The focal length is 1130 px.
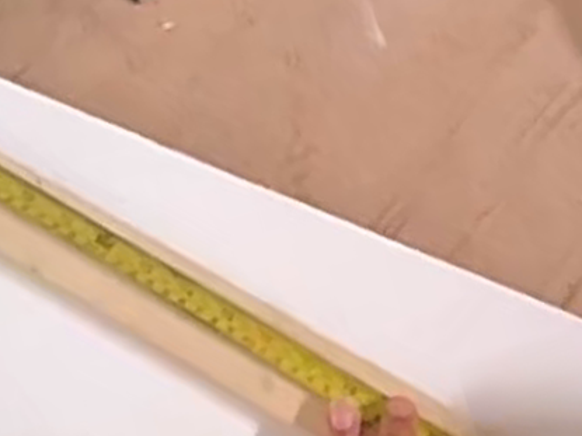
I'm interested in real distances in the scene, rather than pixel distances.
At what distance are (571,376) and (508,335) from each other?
40 mm

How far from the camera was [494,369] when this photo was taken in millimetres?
621

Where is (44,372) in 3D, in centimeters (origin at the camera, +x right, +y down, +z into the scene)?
(-13.0, 8.1, 61.8)

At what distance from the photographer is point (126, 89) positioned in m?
0.693

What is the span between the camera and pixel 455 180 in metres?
0.656

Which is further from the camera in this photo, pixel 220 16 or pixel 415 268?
pixel 220 16

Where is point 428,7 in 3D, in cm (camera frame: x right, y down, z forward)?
(8.5, -13.0, 68.5)

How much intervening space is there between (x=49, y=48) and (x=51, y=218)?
0.125 m

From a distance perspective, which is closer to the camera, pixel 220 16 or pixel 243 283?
pixel 243 283

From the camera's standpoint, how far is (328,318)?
0.639 metres

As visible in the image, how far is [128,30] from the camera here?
27.61 inches

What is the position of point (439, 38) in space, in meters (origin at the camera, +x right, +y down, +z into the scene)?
(0.091, -0.110, 0.681)

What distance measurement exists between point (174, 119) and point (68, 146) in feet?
0.246

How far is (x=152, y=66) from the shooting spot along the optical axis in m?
0.697

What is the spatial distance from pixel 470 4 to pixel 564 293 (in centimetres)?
18.7

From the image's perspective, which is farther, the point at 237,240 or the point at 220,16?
the point at 220,16

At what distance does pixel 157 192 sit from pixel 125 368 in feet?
0.315

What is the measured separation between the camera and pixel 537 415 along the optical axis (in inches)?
24.21

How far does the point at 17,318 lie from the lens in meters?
0.622

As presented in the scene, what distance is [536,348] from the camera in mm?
612

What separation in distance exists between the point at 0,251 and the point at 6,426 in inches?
3.62
